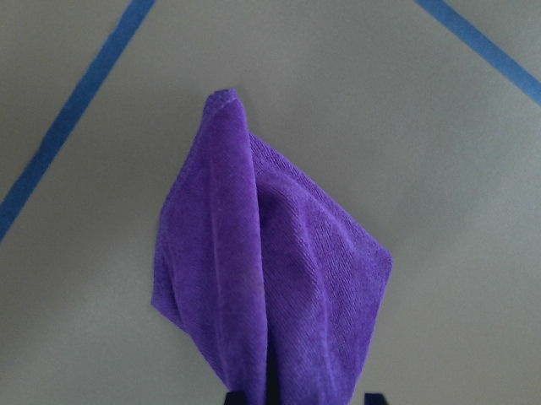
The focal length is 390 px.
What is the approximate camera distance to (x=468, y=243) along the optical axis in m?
0.241

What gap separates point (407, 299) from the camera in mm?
241

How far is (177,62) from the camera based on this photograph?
0.208 meters

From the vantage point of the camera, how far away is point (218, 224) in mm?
177

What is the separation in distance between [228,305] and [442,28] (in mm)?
191

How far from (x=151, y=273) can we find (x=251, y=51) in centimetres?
13.5

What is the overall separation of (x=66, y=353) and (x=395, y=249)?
0.200m

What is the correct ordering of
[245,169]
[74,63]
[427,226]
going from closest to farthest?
[245,169] → [74,63] → [427,226]

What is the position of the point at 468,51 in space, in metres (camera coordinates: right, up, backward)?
(0.114, 0.087, -0.225)

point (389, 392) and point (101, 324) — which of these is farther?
point (389, 392)

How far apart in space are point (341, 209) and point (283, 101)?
68 millimetres

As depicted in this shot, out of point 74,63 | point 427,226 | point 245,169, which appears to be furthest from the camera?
point 427,226

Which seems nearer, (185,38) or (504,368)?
(185,38)

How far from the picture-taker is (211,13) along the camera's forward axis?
20.7cm

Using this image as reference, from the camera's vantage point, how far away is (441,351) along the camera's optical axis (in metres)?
0.249

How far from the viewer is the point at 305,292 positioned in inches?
6.87

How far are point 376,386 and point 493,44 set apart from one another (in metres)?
0.218

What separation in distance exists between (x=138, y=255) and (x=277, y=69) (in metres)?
0.129

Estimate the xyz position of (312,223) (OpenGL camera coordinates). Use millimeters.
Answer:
(21, -11, -197)

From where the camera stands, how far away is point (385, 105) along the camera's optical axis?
223 millimetres

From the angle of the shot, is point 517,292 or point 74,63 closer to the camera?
point 74,63

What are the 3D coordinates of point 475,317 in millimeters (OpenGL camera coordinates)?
(130, -74, -248)

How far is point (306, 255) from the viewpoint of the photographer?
0.600 feet
